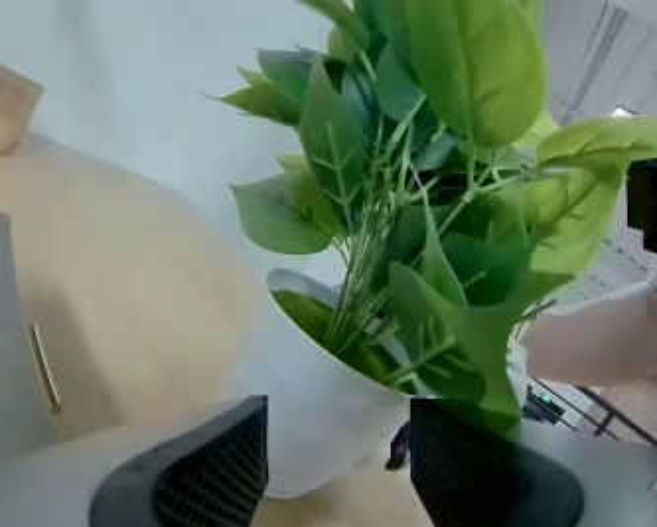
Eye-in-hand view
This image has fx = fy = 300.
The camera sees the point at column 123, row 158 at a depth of 50.3 cm.
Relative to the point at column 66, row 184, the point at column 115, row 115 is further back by 14.8 cm.
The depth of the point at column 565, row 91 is 189.6 cm.
